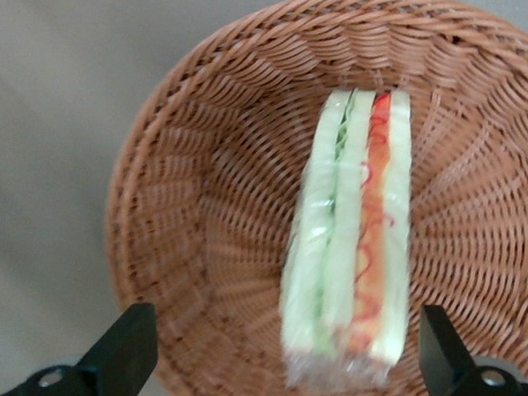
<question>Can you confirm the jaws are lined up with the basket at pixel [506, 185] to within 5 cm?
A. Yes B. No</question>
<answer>B</answer>
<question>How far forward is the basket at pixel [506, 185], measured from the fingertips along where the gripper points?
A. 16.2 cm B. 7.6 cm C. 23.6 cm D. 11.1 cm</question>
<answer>D</answer>
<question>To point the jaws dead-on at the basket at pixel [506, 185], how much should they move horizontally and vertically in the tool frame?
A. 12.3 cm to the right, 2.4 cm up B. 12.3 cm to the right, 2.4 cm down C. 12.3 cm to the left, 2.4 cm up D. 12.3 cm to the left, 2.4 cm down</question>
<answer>A</answer>
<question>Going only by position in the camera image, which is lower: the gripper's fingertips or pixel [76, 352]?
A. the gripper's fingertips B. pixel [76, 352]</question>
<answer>B</answer>
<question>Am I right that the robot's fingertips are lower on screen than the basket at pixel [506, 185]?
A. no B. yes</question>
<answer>B</answer>
